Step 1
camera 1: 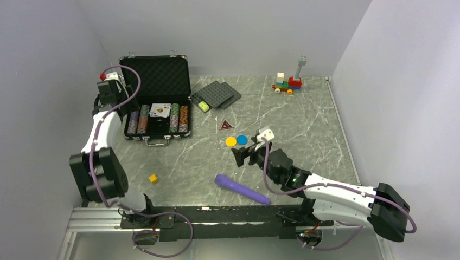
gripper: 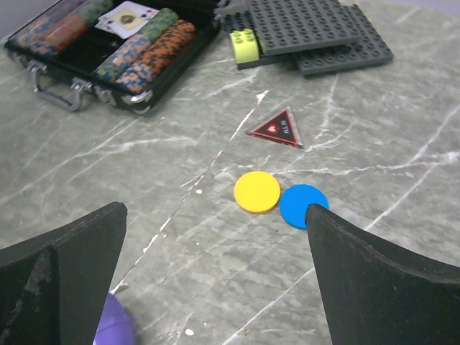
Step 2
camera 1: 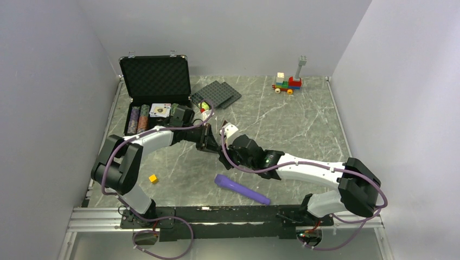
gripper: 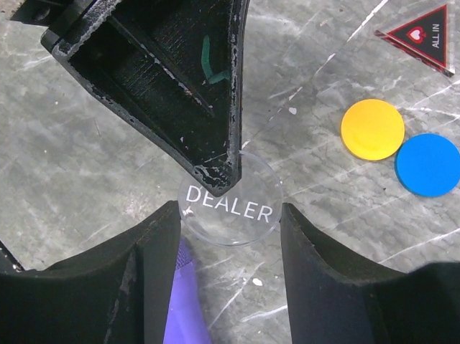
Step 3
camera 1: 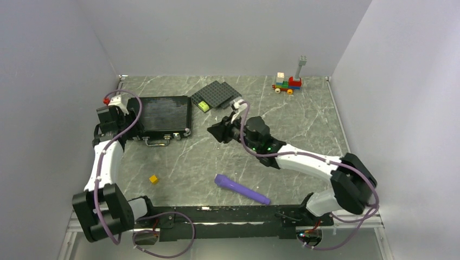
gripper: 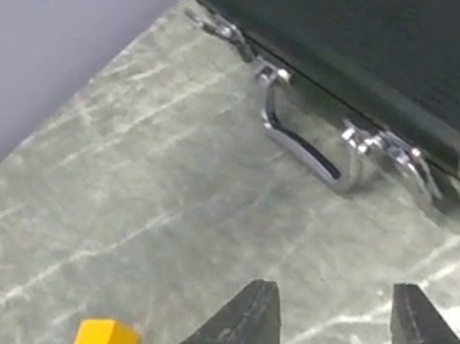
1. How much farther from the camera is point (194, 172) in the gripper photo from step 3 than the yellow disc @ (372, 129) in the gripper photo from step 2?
28.0cm
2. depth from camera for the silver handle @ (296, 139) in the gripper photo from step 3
approximately 47.8cm
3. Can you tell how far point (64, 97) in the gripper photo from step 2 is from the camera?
approximately 28.2cm
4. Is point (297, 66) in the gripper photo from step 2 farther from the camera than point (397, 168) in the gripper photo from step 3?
no
